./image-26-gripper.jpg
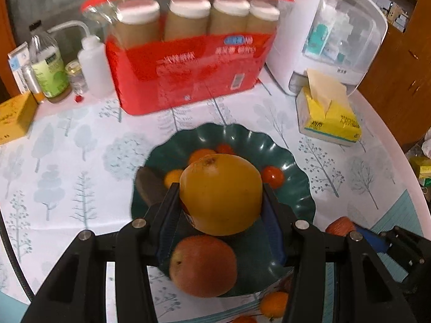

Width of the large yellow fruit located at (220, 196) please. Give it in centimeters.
~4.8 cm
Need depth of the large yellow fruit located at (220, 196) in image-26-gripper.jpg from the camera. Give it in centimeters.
~9.3 cm
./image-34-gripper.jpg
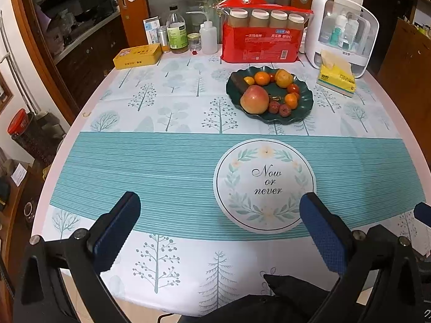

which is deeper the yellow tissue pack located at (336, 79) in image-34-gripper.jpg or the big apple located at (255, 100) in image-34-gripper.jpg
The yellow tissue pack
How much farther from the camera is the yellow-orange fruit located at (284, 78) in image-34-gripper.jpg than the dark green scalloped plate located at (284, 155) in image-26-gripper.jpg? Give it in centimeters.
21.1 cm
